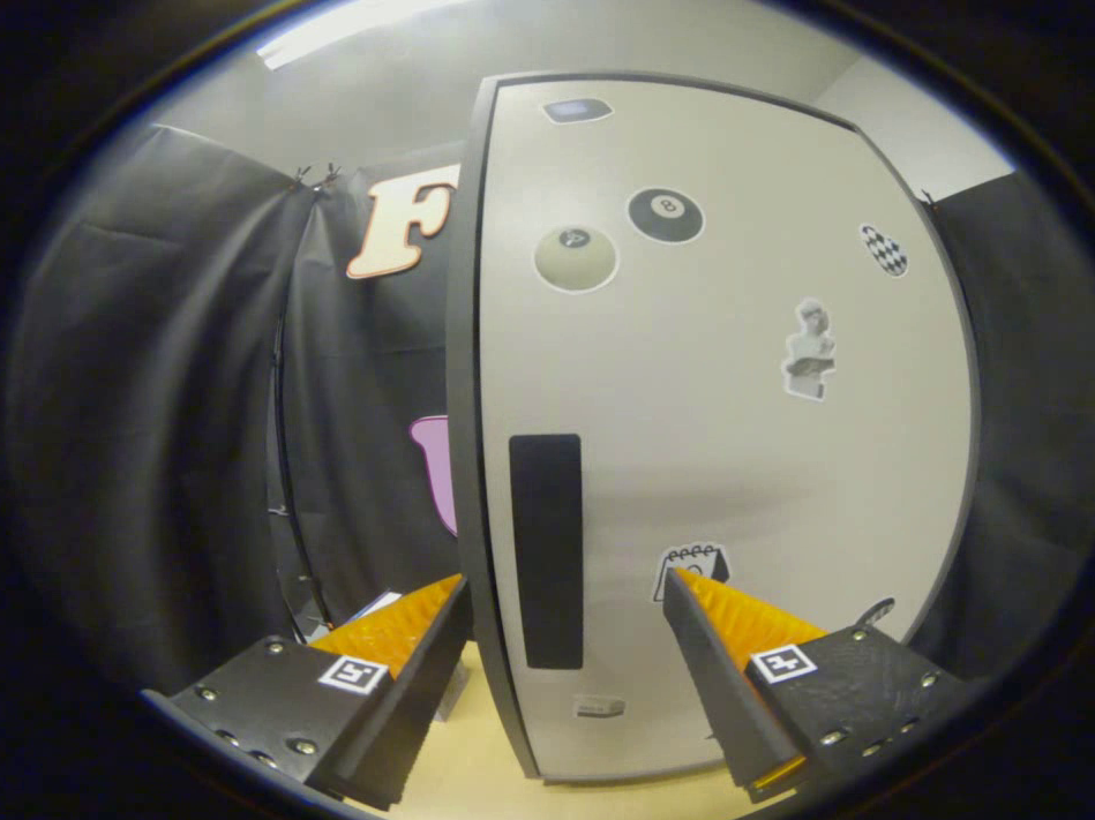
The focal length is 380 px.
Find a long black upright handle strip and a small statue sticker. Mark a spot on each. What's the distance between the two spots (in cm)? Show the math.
Long black upright handle strip: at (547, 551), depth ~ 18.6 cm
Small statue sticker: at (810, 351), depth ~ 17.6 cm
Difference in the image plane ~ 19.0 cm
Depth difference = 18.6 - 17.6 = 1.0 cm
Distance = sqrt(difference in the image plane**2 + depth difference**2) = sqrt(19.0**2 + 1.0**2) = 19.0 cm
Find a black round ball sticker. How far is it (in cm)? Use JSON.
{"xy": [665, 216], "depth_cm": 17.4}
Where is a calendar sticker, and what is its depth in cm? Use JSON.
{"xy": [695, 561], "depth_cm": 18.4}
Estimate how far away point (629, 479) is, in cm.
18.3
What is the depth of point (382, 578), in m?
0.664
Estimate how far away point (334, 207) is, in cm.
62.6
